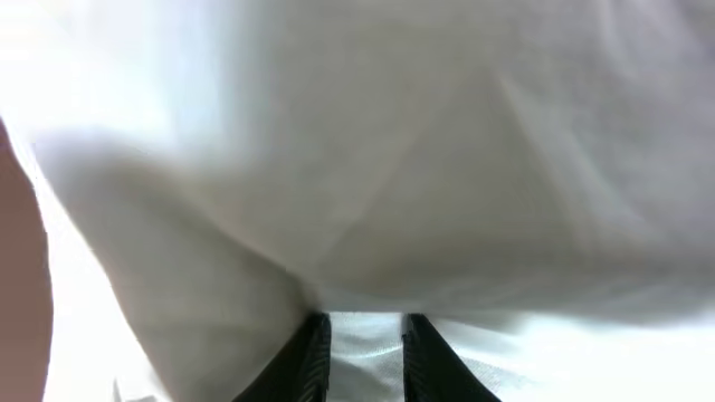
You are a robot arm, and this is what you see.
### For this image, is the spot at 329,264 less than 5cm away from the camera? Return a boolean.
false

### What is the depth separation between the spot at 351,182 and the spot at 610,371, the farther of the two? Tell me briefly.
2.4cm more distance.

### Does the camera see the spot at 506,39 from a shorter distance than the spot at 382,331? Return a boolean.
true

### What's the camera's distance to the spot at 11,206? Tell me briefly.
Looks like 9.2cm.

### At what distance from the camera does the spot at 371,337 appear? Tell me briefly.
11.2cm.

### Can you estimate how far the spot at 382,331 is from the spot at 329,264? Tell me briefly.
I'd say 2.8cm.

